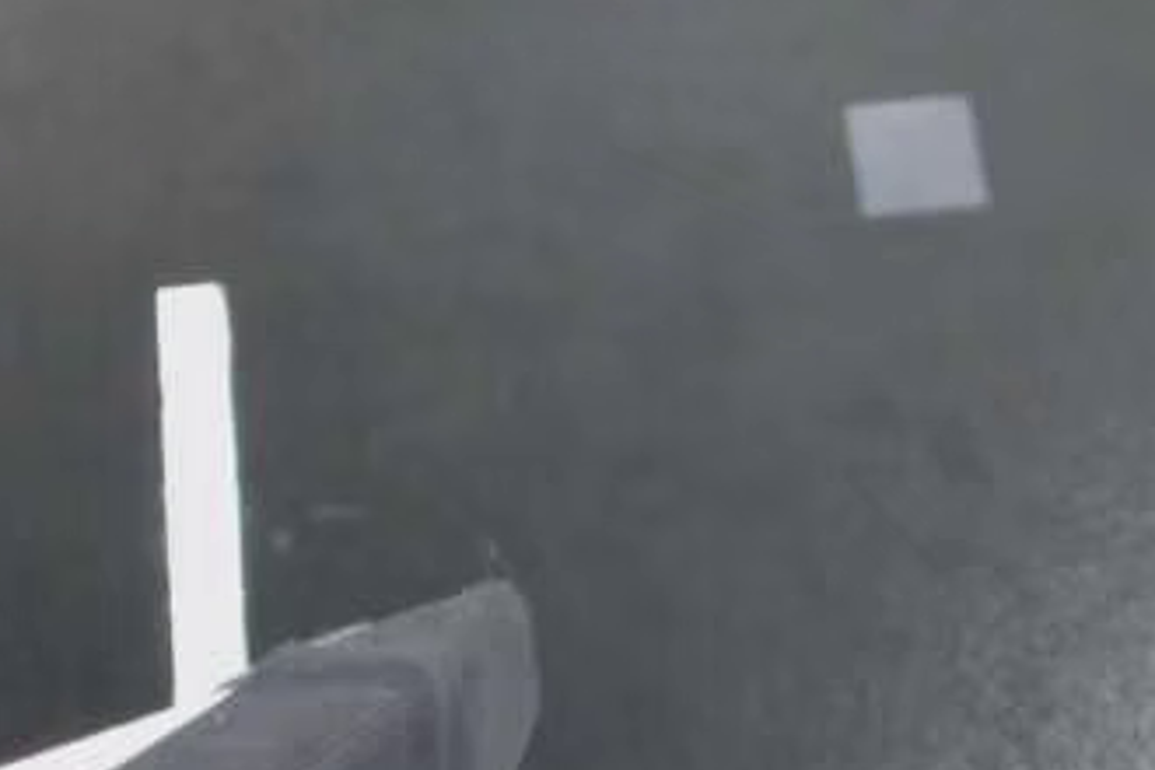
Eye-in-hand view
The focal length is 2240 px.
Prompt: For grasp planning: is the width of the small grey square near [911, 159] less than 0.045 metres? (yes/no)
Response: Yes

Prompt: Pretend the robot grabs the small grey square near [911, 159] and brings it to the white strip near [194, 484]. Does the gripper carry it left or right in the frame?
Response: Left

Prompt: With the small grey square near [911, 159] as the reference, is the white strip near [194, 484] down or up on screen?
Response: Down

